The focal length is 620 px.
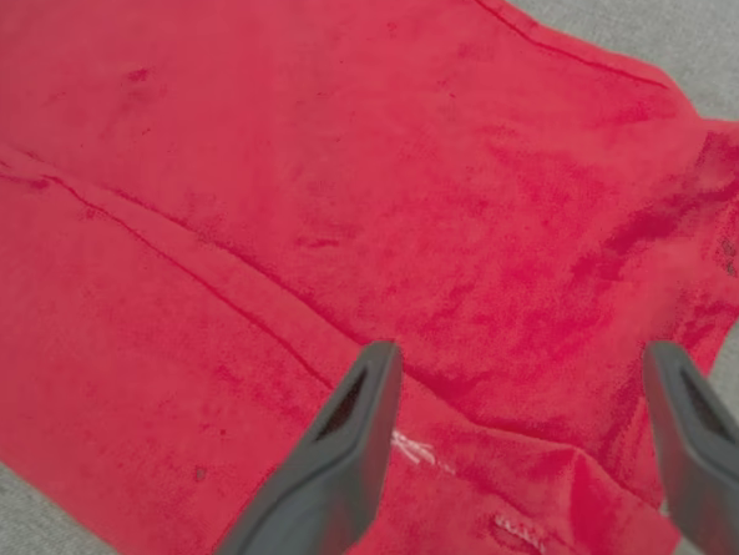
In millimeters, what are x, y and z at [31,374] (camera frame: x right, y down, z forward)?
(-96, 29, 199)

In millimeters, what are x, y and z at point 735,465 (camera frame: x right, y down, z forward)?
(46, 24, 68)

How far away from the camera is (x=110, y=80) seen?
259 millimetres

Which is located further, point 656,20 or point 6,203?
point 656,20

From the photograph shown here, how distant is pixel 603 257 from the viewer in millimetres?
186

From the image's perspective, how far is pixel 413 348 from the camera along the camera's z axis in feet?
0.604

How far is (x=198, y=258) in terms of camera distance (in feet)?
0.674

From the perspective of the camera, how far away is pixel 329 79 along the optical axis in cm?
24.8

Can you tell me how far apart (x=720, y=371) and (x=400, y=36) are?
0.598 ft

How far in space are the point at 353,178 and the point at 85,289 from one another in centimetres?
8.9

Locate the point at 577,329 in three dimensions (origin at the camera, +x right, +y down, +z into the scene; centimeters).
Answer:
(6.3, 1.5, 17.7)

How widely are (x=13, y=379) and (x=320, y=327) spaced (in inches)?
3.56

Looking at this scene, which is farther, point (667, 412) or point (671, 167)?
point (671, 167)

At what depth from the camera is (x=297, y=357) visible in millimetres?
184

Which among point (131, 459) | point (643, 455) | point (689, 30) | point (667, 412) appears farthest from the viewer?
point (689, 30)

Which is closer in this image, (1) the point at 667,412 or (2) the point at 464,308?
(1) the point at 667,412

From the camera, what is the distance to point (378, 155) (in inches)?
8.82

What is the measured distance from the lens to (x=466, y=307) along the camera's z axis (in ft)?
0.617

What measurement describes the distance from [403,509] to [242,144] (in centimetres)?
14.1

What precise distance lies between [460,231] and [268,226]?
0.205 ft

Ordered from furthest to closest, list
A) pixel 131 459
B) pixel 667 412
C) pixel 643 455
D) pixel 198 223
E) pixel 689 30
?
pixel 689 30 → pixel 198 223 → pixel 131 459 → pixel 643 455 → pixel 667 412

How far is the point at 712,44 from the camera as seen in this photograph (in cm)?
25.0

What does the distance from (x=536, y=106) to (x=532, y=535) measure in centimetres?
15.9
